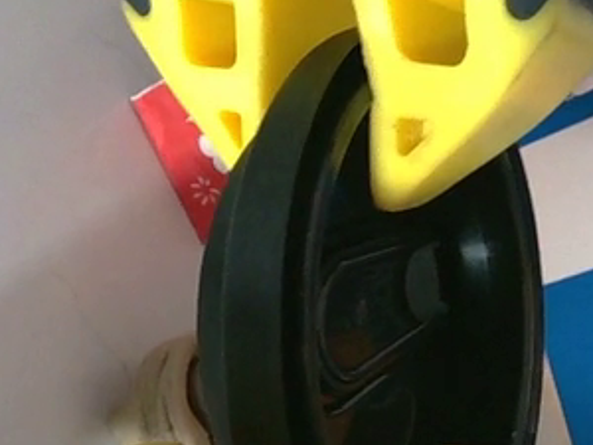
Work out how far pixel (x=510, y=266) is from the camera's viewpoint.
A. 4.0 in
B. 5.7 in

B.

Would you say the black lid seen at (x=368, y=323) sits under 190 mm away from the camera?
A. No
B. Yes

B.

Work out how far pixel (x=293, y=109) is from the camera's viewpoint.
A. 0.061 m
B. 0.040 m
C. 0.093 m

C.

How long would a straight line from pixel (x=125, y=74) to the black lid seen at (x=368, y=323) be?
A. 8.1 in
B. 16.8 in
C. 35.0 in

B.

